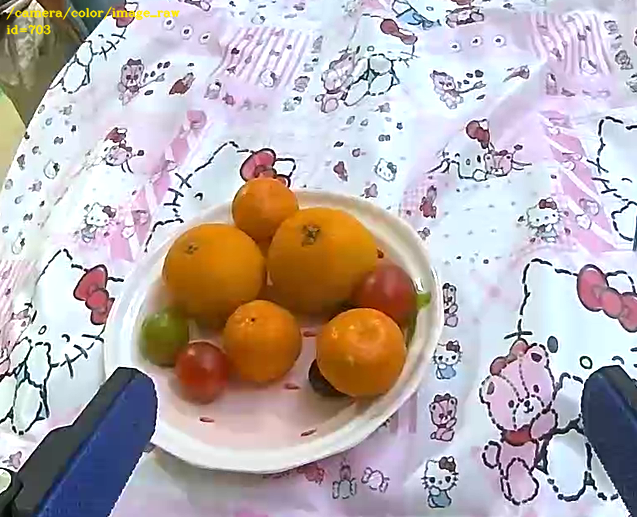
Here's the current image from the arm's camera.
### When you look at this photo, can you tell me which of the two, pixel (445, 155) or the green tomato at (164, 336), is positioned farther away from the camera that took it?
pixel (445, 155)

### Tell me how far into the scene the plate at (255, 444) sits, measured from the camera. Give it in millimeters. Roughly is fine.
251 mm

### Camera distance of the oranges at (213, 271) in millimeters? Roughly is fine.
289 mm

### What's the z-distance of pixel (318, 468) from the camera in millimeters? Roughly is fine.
241 mm

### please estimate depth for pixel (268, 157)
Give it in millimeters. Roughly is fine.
410 mm

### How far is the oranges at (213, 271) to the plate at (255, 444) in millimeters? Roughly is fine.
98 mm

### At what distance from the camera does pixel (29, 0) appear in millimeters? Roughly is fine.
696 mm

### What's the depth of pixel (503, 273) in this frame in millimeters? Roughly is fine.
288 mm

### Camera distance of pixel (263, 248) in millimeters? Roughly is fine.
319 mm

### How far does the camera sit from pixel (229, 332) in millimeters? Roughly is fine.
276 mm

